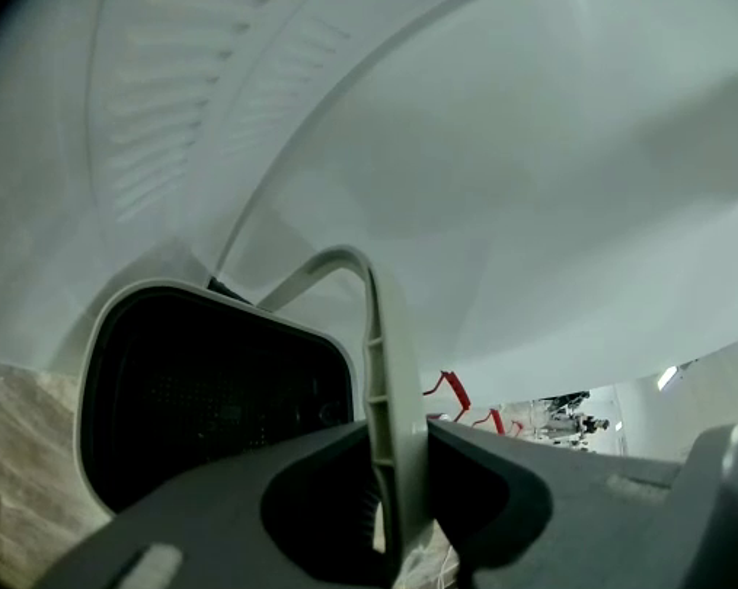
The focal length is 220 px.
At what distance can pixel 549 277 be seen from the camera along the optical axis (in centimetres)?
27.3

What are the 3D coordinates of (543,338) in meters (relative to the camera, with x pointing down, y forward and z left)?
(0.090, 0.375, -0.370)

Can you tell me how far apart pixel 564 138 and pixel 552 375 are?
0.620 m

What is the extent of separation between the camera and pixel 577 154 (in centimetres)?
15.2

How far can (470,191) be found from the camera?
0.228 meters

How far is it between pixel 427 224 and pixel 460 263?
0.082 metres

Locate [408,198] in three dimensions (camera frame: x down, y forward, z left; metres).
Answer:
(-0.119, 0.257, -0.046)

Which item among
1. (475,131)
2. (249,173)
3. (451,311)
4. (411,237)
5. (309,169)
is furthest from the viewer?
(451,311)

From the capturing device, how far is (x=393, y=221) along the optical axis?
0.287m

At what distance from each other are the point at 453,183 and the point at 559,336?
0.397m

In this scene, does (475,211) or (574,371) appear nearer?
(475,211)

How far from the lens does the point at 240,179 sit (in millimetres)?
223

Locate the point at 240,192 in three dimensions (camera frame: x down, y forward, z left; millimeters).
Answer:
(-127, 247, 160)

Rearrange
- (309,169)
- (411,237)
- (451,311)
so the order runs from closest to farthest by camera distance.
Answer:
(309,169) → (411,237) → (451,311)

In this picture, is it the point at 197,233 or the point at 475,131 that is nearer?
the point at 475,131

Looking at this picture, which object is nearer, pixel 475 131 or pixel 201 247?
pixel 475 131

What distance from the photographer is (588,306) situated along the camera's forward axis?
0.924 feet

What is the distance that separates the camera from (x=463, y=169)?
8.37 inches

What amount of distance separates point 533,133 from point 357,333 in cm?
49.3

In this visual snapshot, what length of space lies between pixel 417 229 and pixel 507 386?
0.611 metres

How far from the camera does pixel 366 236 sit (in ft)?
1.038

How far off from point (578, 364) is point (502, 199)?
528 mm

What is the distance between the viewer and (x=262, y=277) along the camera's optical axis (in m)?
0.452
